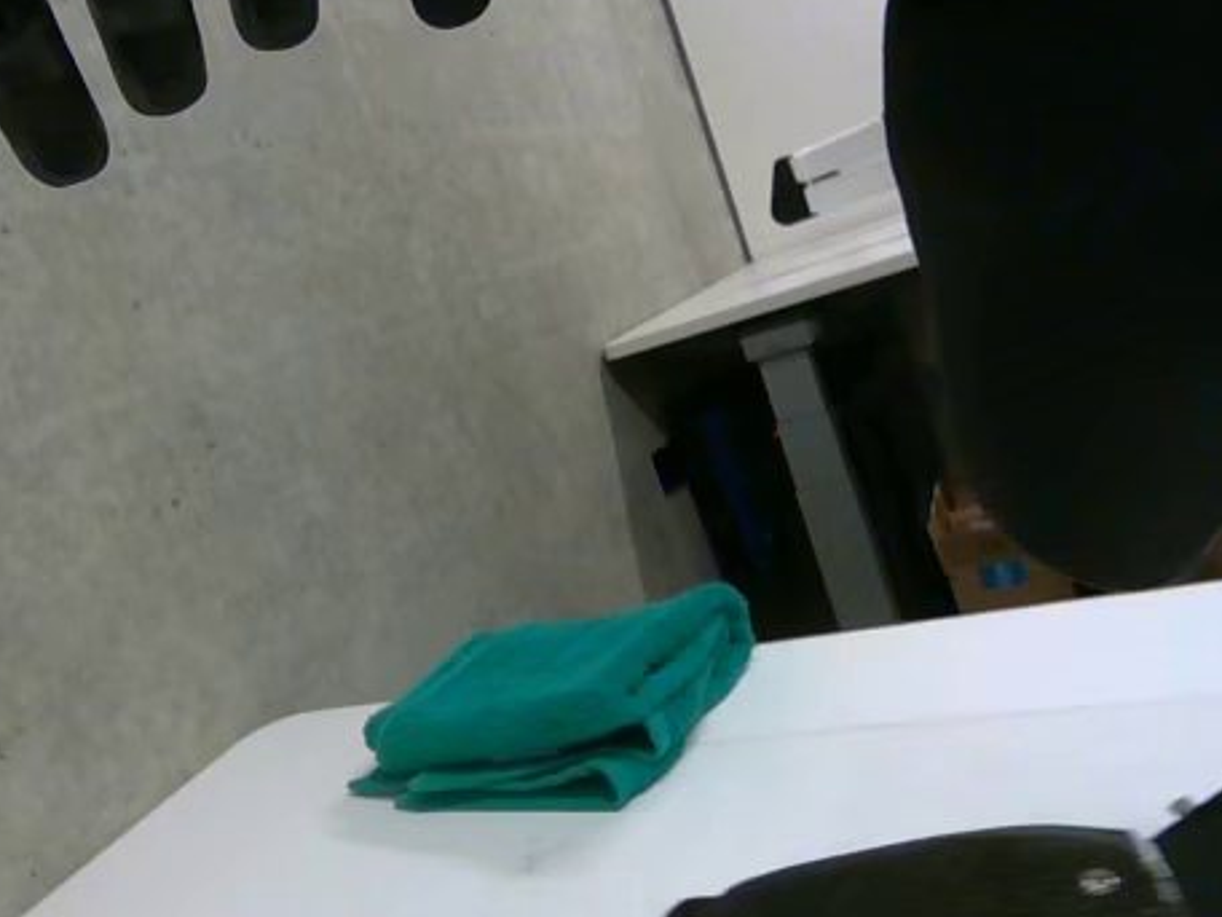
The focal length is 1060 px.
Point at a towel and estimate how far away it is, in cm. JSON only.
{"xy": [539, 714], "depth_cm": 58.5}
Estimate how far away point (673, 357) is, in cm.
202.8
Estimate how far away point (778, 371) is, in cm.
162.2
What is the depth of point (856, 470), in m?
1.652
